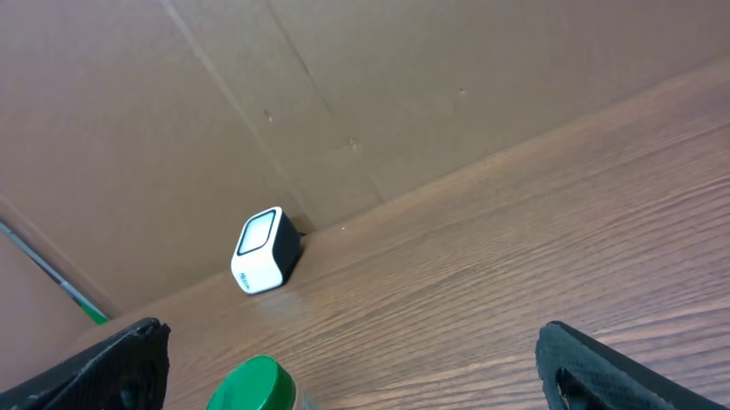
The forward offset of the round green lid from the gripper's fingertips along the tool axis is 11.9 centimetres.
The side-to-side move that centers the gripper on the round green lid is 7.8 centimetres to the left.
